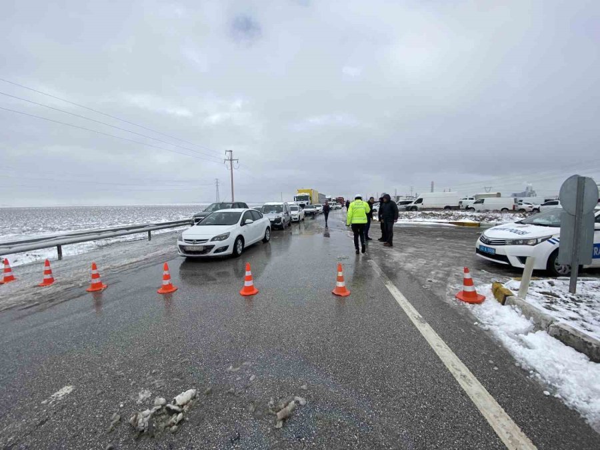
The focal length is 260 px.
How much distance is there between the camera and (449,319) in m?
3.64

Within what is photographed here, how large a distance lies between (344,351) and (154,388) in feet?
6.33

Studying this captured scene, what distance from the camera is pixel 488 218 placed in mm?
22938

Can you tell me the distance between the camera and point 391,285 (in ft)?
17.1

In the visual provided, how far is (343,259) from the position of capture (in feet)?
25.4

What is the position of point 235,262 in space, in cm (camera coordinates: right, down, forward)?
(-193, 111, 766)

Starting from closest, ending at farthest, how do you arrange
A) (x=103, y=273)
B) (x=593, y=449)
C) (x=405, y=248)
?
(x=593, y=449), (x=103, y=273), (x=405, y=248)

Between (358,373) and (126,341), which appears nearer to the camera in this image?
(358,373)

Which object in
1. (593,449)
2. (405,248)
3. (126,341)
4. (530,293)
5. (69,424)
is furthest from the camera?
(405,248)

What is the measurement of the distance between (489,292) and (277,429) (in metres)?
4.42

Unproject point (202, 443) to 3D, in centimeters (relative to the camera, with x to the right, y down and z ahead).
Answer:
(-70, 156, 185)

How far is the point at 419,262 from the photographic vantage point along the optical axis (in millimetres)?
7297

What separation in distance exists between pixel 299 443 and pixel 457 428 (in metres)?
1.17

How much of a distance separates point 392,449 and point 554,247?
20.0 ft

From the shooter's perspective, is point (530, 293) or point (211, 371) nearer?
point (211, 371)

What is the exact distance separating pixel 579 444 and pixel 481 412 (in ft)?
1.78

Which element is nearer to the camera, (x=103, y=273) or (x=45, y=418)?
(x=45, y=418)

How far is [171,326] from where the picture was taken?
3643mm

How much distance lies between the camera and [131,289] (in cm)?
537

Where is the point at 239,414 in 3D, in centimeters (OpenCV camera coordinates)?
(-49, 153, 208)

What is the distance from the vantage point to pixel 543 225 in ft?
19.9

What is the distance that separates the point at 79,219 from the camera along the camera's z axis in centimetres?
4681

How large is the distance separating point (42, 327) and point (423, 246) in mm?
10636
